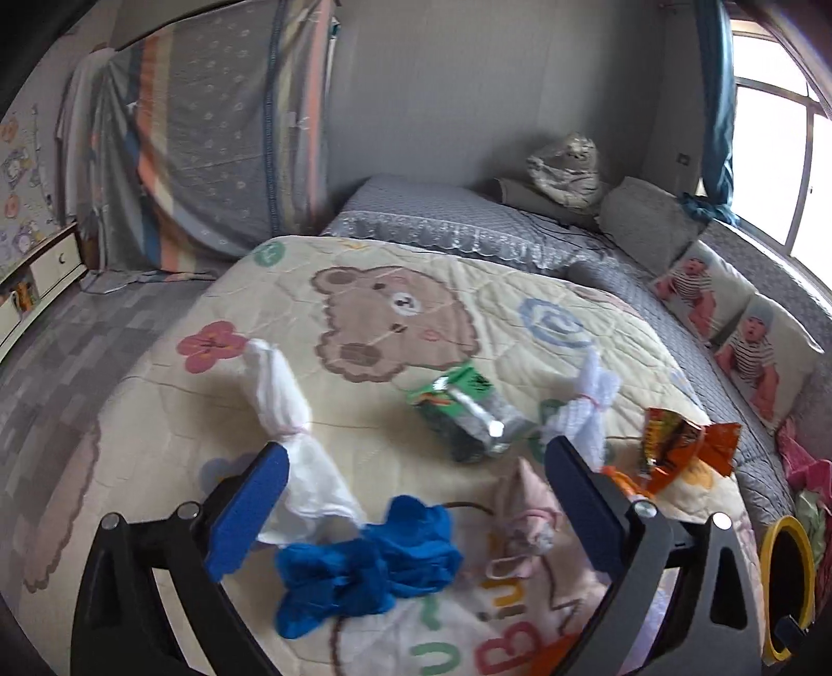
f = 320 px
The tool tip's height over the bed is 9.7 centimeters.
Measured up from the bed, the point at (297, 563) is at 3.9 centimeters.
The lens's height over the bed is 20.8 centimeters.
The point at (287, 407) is 3.4 centimeters above the bed.
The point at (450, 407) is 2.4 centimeters above the bed.
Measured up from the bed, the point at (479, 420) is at 2.3 centimeters.
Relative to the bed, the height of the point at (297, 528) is 4.2 centimeters.
